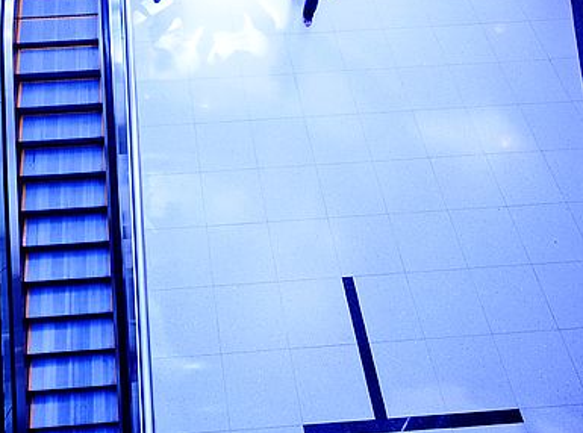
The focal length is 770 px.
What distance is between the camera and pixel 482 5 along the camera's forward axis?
9355 millimetres

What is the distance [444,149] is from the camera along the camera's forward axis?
8.32 m

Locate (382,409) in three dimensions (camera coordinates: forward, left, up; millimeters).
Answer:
(6910, -718, -1597)

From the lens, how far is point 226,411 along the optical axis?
6702 millimetres

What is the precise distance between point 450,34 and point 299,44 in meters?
1.75

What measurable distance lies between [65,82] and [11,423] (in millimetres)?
3227

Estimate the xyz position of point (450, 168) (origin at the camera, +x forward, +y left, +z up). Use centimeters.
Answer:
(821, -157, 51)

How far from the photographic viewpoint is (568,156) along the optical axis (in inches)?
334

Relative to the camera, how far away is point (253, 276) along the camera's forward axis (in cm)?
733

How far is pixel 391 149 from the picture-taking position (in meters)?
8.24

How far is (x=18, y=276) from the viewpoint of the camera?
6190mm

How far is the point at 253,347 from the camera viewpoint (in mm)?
7004

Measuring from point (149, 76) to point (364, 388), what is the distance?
3867 mm

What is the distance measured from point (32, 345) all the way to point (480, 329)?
158 inches

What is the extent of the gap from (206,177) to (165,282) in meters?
1.21

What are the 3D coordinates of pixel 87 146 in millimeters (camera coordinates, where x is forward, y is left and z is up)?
(7290, 1992, 682)

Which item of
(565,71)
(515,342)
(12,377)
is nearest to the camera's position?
(12,377)

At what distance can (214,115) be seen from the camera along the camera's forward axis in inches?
320

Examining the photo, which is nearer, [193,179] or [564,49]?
[193,179]

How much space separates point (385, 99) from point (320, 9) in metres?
1.42

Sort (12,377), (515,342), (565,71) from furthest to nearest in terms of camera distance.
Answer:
(565,71), (515,342), (12,377)

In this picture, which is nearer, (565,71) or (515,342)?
(515,342)

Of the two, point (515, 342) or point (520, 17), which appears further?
point (520, 17)
